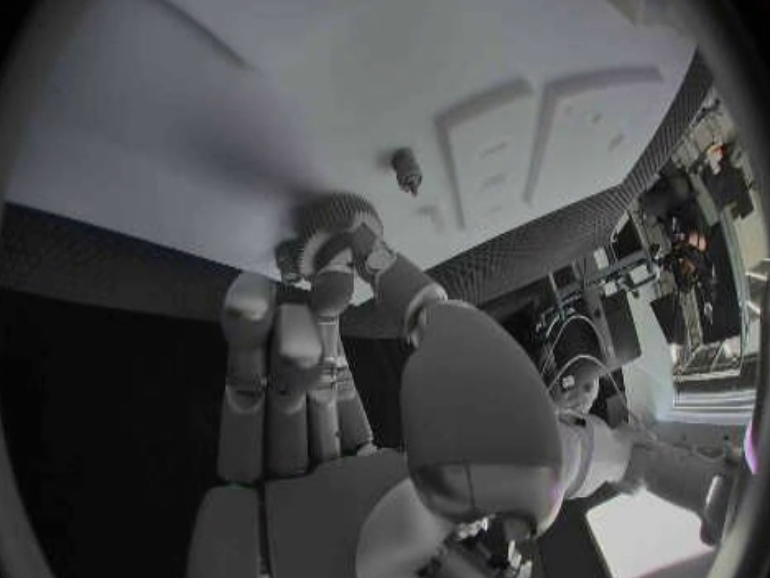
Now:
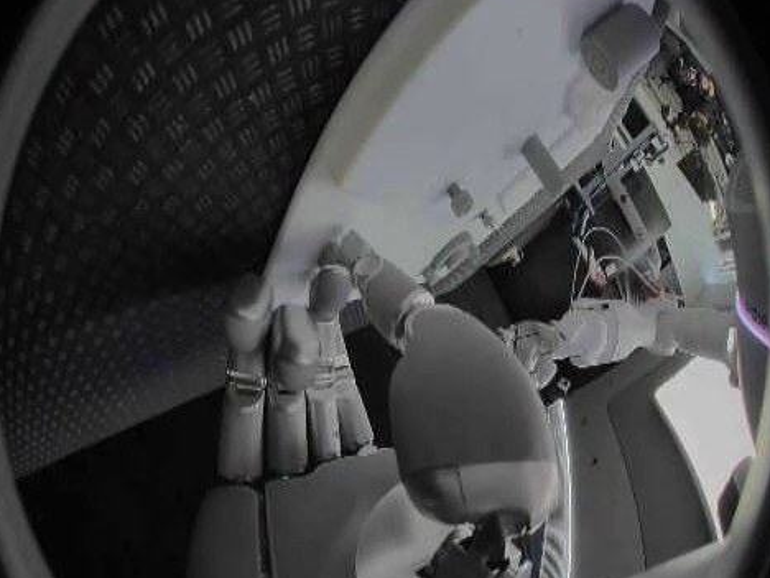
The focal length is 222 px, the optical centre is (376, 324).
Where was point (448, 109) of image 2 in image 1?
out of view
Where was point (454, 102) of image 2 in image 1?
out of view
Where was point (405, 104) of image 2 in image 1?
out of view
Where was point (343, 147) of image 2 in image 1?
out of view
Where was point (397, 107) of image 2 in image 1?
out of view
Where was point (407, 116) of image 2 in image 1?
out of view
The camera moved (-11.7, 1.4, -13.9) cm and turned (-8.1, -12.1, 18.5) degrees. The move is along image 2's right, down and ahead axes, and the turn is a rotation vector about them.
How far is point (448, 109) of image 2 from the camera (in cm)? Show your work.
Match in image 1: out of view, so can't triangulate
Depth ≈ 6.5 cm
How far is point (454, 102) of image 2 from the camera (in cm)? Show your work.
Match in image 1: out of view, so can't triangulate
Depth ≈ 6.4 cm
